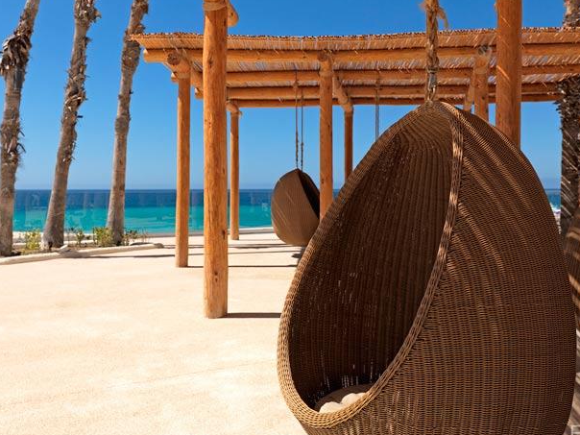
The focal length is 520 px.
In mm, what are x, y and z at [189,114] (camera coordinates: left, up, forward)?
(1388, 1462, 7515)

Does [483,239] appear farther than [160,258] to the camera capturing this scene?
No

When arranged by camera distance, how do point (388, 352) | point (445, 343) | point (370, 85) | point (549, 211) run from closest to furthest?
point (445, 343) → point (549, 211) → point (388, 352) → point (370, 85)

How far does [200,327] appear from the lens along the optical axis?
428cm

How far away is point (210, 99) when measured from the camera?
4569 mm

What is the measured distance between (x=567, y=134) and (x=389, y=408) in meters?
8.58

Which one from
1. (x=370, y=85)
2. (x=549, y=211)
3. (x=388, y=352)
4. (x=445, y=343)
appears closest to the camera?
(x=445, y=343)

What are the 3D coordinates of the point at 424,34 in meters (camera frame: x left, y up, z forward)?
(-1.51, 2.05, 5.61)

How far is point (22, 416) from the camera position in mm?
2742

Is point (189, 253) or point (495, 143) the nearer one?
point (495, 143)

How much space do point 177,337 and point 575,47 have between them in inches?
217

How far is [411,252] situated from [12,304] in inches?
169

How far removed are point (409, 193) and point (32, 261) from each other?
775 centimetres

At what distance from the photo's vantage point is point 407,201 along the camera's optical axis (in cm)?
245

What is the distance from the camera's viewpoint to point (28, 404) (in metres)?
2.88

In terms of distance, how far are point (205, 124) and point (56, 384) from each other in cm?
233

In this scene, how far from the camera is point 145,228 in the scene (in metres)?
28.6

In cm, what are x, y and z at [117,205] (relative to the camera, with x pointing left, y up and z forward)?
(328, 25, 1056)

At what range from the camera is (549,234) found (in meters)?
1.57

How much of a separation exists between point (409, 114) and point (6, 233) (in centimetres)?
879

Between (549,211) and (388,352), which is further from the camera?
(388,352)

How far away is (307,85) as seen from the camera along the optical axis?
8836 millimetres

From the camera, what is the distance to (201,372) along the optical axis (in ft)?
10.7
